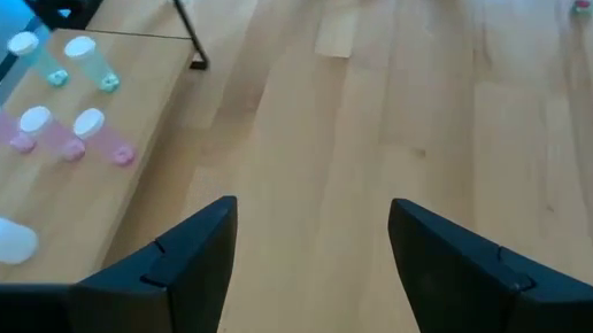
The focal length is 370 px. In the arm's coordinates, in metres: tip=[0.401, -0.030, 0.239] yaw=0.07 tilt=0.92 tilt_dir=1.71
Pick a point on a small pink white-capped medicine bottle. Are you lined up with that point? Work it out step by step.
Small pink white-capped medicine bottle: pixel (100, 137)
Going straight down, the gripper lands at: (321, 328)
Gap right in the picture ≈ -0.181 m
Gap up in the picture ≈ 0.141 m
Picture right, in the arm's axes = (cos(yaw), sin(yaw)) = (cos(0.07), sin(0.07)) = (0.998, 0.070)
Picture up, in the arm's axes = (-sin(yaw), cos(yaw)) = (-0.070, 0.998)
Move = gap right × picture right + gap up × picture up = -0.181 × (0.998, 0.070) + 0.141 × (-0.070, 0.998) = (-0.191, 0.128) m
New position = tip + move = (0.401, -0.030) + (-0.191, 0.128) = (0.210, 0.098) m
Distance to move = √((-0.191)² + 0.128²) = 0.230 m
Lined up (within 0.02 m)? 0.230 ≥ 0.02, so no
